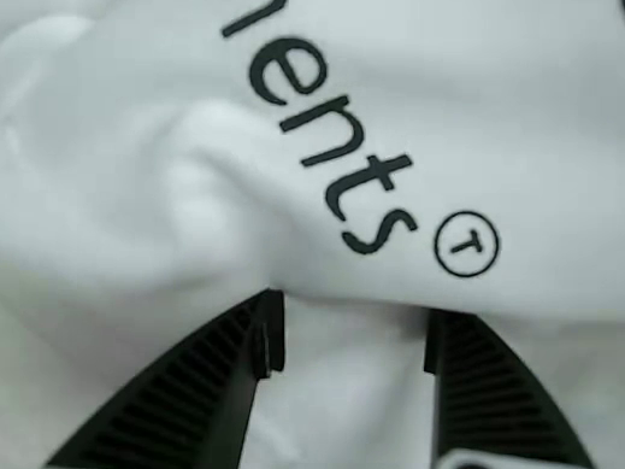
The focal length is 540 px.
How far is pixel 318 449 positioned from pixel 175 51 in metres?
0.118

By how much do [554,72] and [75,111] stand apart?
0.362ft

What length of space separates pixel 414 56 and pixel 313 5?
0.081 feet

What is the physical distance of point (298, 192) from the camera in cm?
13.0

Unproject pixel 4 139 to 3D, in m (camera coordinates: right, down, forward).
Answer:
(-0.075, -0.023, 0.132)

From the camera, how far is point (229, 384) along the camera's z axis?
0.118 metres

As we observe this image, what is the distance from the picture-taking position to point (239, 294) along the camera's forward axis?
0.490 ft

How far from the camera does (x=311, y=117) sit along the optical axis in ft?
0.420

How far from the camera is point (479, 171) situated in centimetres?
13.0

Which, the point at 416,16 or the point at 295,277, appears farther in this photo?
the point at 295,277

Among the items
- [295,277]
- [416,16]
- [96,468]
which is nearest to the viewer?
[96,468]

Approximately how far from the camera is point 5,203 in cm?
13.5

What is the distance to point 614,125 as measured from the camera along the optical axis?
125mm

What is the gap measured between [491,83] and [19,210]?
11.7 cm

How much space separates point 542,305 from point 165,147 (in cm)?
10.1

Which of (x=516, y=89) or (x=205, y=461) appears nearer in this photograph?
(x=205, y=461)

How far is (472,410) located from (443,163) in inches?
2.20

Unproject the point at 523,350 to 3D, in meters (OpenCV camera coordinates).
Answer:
(0.057, 0.031, 0.149)

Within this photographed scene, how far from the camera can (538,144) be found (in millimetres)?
127

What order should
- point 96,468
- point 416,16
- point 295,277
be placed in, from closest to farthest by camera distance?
point 96,468 < point 416,16 < point 295,277

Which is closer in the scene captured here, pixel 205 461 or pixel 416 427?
pixel 205 461

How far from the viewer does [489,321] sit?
143 millimetres

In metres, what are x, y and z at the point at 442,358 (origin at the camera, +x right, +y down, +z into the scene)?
(0.030, 0.029, 0.127)
